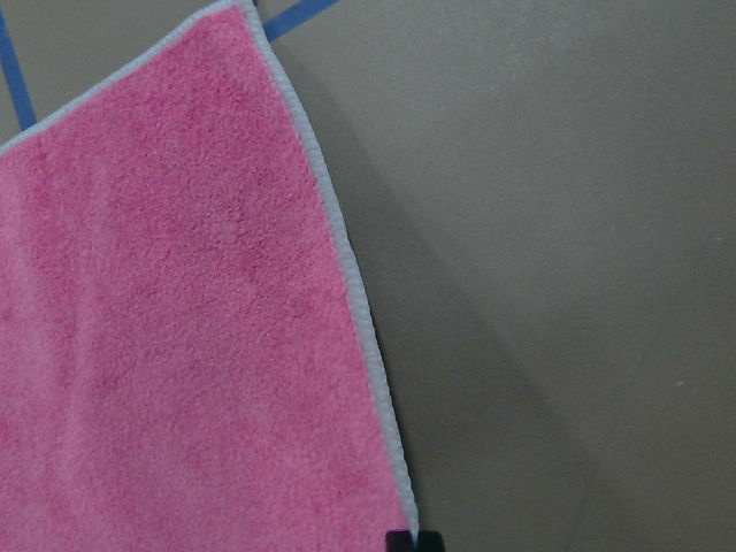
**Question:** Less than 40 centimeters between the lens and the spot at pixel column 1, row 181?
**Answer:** Yep

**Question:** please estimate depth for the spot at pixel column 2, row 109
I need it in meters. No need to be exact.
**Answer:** The camera is 0.27 meters from the spot at pixel column 2, row 109.

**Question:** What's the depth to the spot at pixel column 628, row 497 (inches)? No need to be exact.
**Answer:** 7 inches or so.

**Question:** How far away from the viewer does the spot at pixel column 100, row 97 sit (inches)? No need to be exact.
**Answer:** It's 10 inches away.

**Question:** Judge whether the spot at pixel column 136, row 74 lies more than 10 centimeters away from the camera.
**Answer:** Yep

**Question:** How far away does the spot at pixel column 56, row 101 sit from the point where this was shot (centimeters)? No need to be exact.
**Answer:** 27 centimeters or so.

